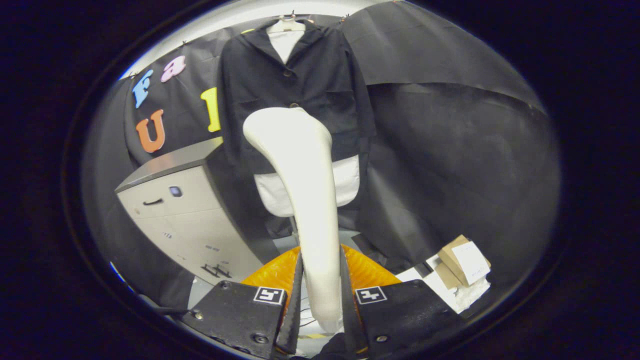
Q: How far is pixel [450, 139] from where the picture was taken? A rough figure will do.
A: 15 inches.
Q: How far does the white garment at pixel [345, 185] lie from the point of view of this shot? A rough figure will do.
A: 21 inches.
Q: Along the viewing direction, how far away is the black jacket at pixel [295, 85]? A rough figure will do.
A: 15 inches.
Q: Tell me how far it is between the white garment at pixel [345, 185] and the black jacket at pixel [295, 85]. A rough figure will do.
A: 16 inches.
